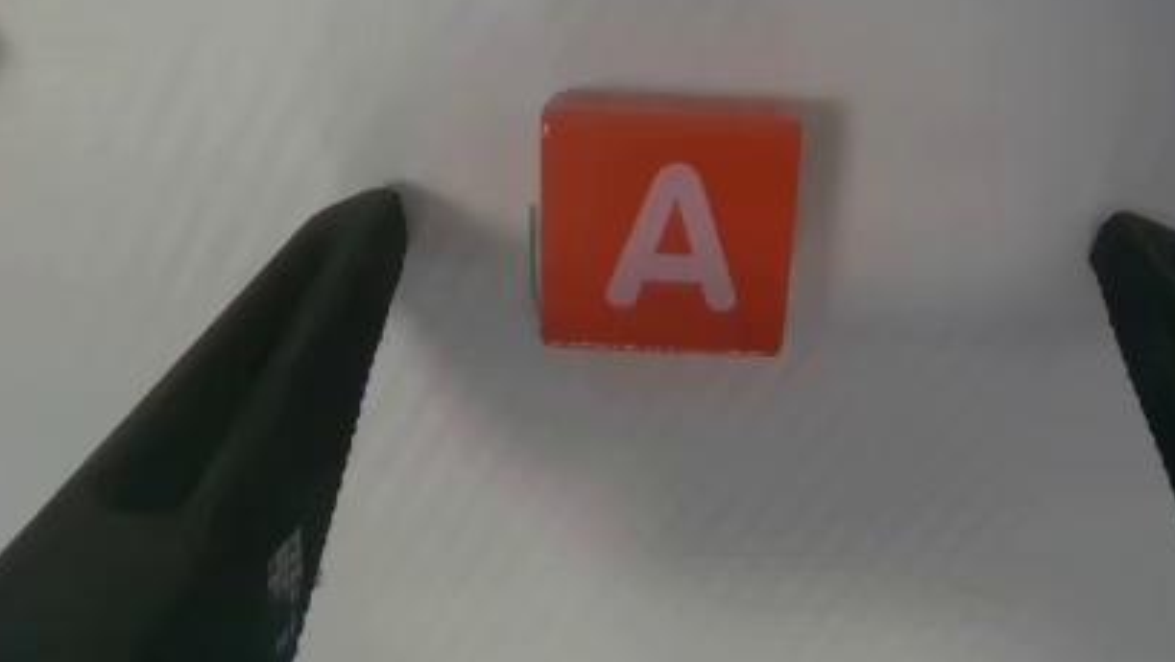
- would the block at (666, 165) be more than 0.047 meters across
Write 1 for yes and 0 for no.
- 0
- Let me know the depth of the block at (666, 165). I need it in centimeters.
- 10.7 centimeters
